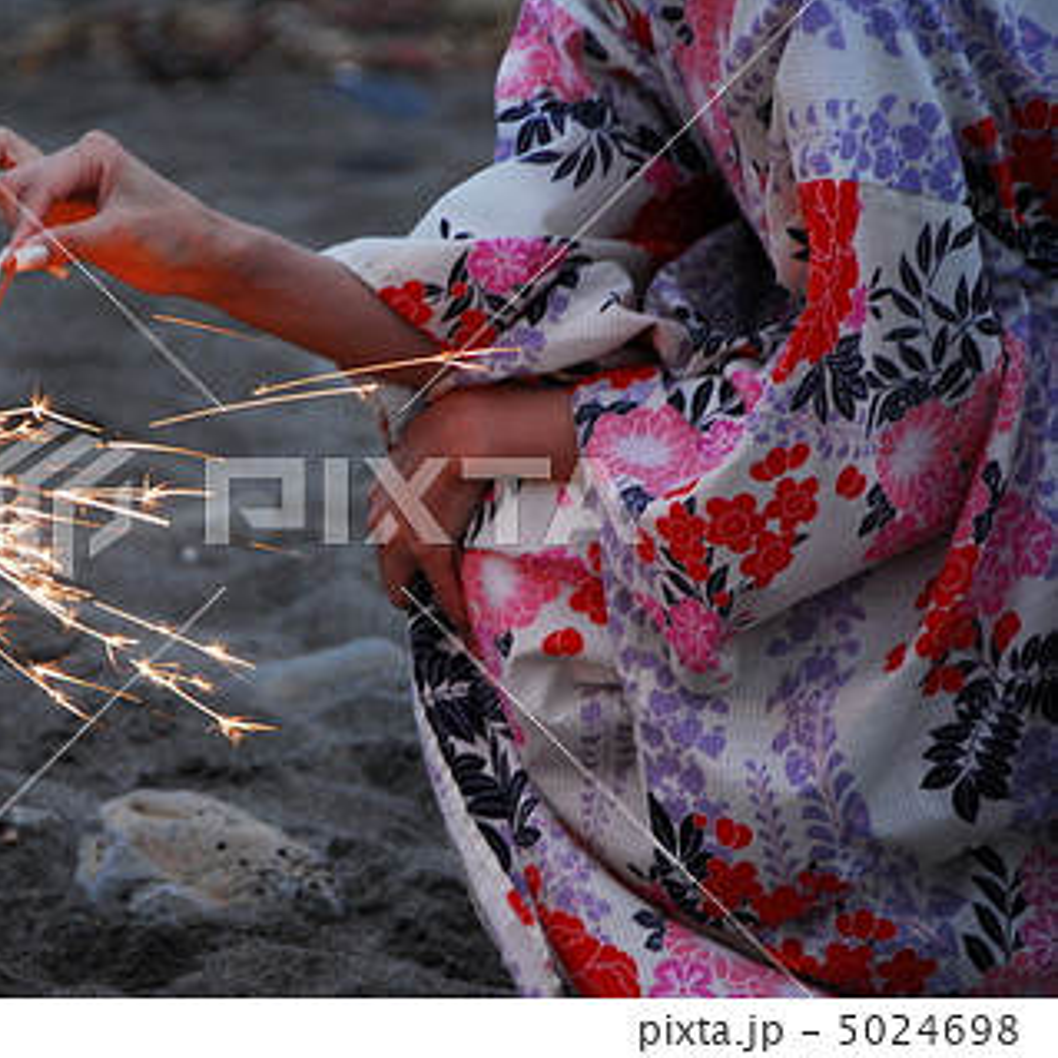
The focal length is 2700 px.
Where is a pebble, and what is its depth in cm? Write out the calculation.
Position in the image: (197, 860)
Opposite edges: (81, 844), (330, 880)
Span in the image = √((330 − 81)² + (880 − 844)²) = 252 px
Actual span ≈ 16.0 cm
Depth = focal length × actual span / span in the image = 2700 × 16.0 / 252 = 171.4 cm
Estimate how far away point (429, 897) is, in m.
1.70
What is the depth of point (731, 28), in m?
1.43
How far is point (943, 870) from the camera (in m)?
1.42
